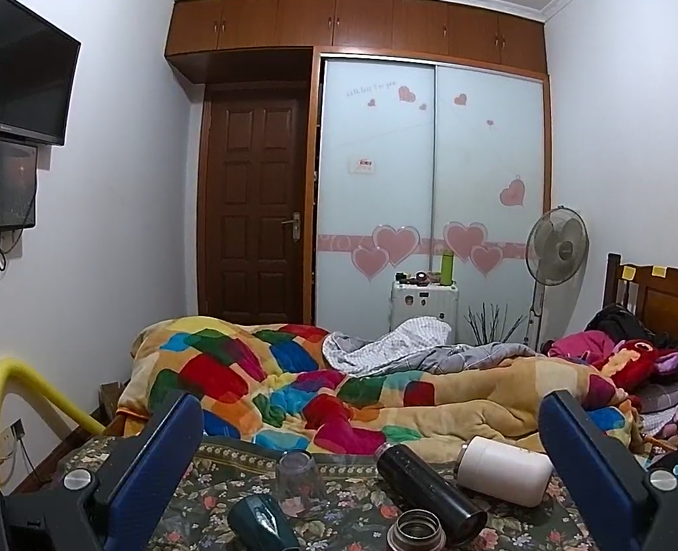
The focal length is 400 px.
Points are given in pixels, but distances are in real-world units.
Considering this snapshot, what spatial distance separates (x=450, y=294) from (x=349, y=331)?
68.8 centimetres

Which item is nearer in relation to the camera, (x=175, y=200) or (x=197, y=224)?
(x=175, y=200)

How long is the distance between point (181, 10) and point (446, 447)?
2845mm

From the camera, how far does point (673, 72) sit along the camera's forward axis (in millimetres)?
1062

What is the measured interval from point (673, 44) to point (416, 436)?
1.796 meters

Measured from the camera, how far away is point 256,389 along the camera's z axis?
1.003 m

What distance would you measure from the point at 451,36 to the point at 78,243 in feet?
7.878

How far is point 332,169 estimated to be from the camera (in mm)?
2327

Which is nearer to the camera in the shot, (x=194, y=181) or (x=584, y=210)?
(x=584, y=210)

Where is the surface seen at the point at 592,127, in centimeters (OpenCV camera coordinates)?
(136.1, -81.9, 176.7)

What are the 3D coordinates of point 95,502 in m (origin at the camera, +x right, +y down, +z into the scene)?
(-0.058, 0.052, 0.070)

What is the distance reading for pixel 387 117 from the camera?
7.488 feet

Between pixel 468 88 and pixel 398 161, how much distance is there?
671 millimetres

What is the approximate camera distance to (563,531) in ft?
1.322

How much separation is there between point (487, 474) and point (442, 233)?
199.6 cm

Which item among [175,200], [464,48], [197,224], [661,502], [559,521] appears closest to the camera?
[661,502]

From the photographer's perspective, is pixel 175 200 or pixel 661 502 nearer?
pixel 661 502

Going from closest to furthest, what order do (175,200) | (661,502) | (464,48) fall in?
(661,502) → (464,48) → (175,200)

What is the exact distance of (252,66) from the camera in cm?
248.0

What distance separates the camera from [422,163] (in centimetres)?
231.6

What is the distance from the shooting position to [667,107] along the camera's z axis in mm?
1146

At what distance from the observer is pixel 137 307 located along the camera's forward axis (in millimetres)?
2153

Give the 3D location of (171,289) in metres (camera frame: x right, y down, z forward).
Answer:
(-1.190, 0.096, 2.679)
